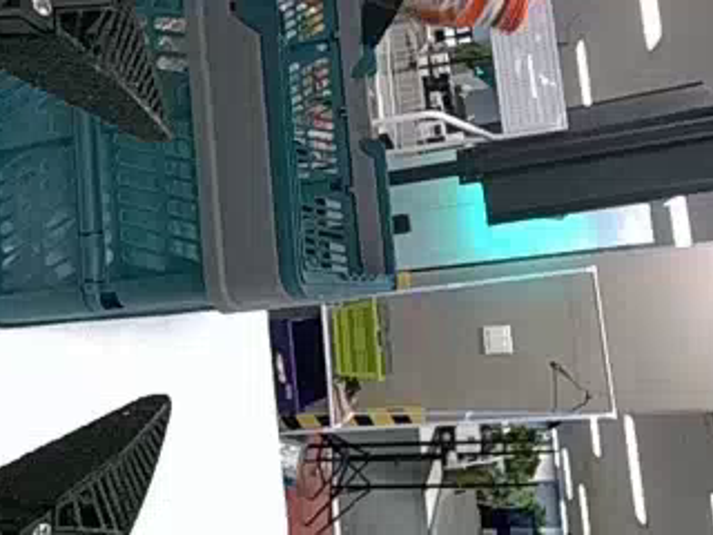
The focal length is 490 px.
Prompt: Tell me how far into the scene the spot at (x=143, y=371) sits, measured from the camera.
Response: 0.50m or so.

Prompt: Check whether the spot at (x=567, y=331) lies at a greater depth than the spot at (x=640, y=114).
Response: yes

Prompt: Seen from the camera, which is farther off, the spot at (x=431, y=228) or the spot at (x=210, y=406)?
Response: The spot at (x=431, y=228).

Prompt: The spot at (x=179, y=83) is how far from the camera?
Response: 0.31m or so.

Prompt: Less than 1m from the camera: is that where the spot at (x=428, y=342) is?
Response: no

